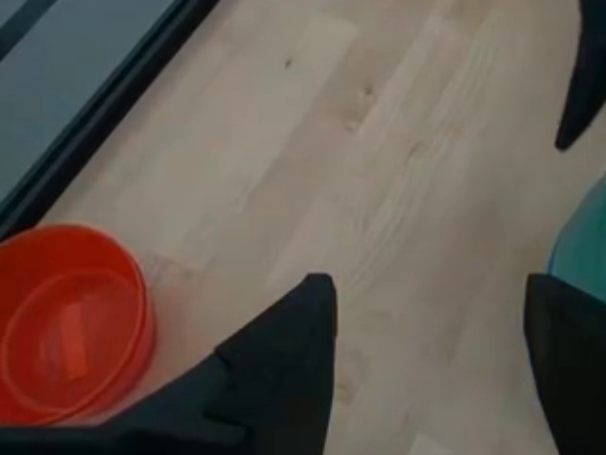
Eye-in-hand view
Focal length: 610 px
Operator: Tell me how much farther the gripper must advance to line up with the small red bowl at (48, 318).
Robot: 24.7 centimetres
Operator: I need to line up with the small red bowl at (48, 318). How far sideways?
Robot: 22.8 centimetres left
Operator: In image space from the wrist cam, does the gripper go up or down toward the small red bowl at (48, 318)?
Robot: down
